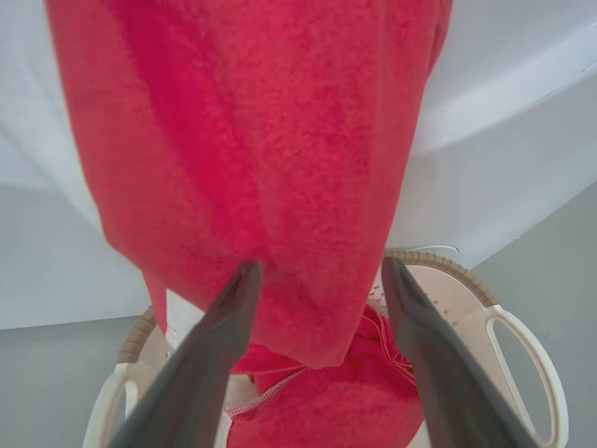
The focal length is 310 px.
Depth to the point at 413,208, please. A rough figure will do. Roughly 216 millimeters from the viewpoint.
Depth to the point at 596,33, please. A rough figure will do. Roughly 122 millimeters from the viewpoint.
Depth to the point at 550,42, please. A rough figure will do. Roughly 129 millimeters from the viewpoint.
Depth to the point at 74,360, please. A rough figure will do. Roughly 336 millimeters from the viewpoint.
